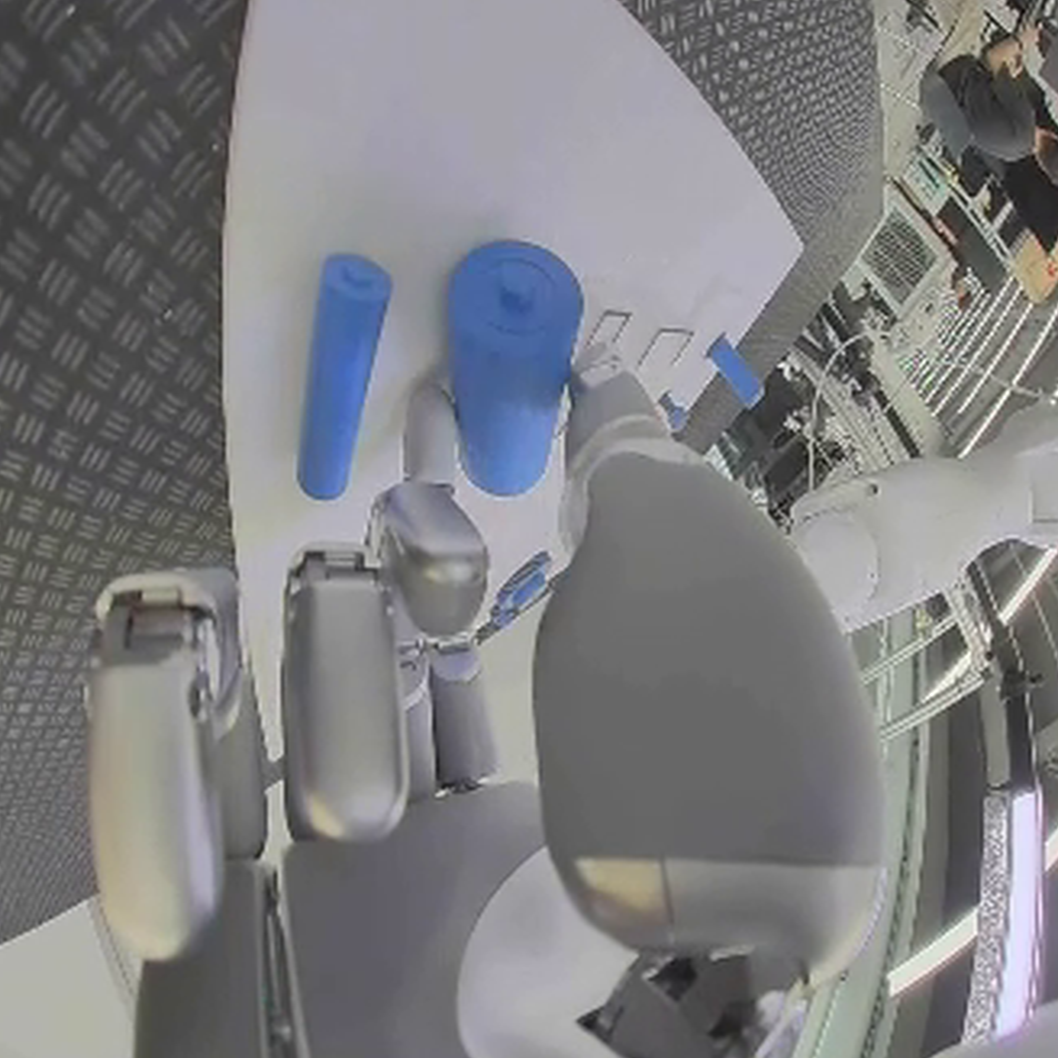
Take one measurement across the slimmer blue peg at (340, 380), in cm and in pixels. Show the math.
Physical span ≈ 5.0 cm
Edge pixels: (322, 499), (359, 257)
Span in the image = √((359 - 322)² + (499 - 257)²) = 245 px
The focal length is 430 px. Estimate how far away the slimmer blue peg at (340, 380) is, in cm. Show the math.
Depth = focal length × physical span / span in the image = 430 × 5.0 / 245 = 8.8 cm
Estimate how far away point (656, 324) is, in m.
0.200
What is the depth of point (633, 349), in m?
0.203
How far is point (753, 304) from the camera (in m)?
0.281
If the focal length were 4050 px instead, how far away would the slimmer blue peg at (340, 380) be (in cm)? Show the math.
Depth = focal length × physical span / span in the image = 4050 × 5.0 / 245 = 82.7 cm
